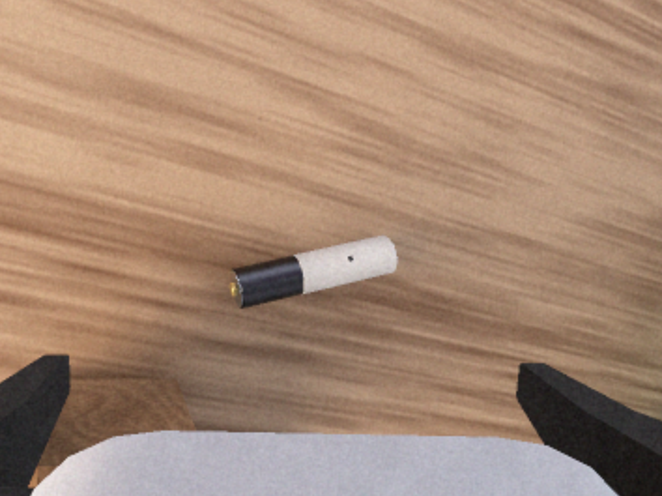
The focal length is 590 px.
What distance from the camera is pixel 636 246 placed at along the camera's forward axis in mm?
215

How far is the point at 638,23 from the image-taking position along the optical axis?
19.2 cm

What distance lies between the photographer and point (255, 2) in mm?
140

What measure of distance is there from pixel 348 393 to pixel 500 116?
0.303 ft

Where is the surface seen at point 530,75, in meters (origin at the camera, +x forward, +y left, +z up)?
(0.180, -0.058, 0.051)

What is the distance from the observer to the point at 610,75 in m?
0.192

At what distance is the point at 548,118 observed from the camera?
18.7 centimetres

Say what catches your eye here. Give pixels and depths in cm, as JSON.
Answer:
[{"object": "battery", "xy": [311, 270], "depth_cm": 15.4}]

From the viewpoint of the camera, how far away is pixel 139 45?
0.131 m

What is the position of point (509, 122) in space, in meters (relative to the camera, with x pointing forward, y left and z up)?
(0.181, -0.052, 0.037)

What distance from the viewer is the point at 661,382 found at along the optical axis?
236 millimetres

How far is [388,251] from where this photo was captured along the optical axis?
0.163 metres
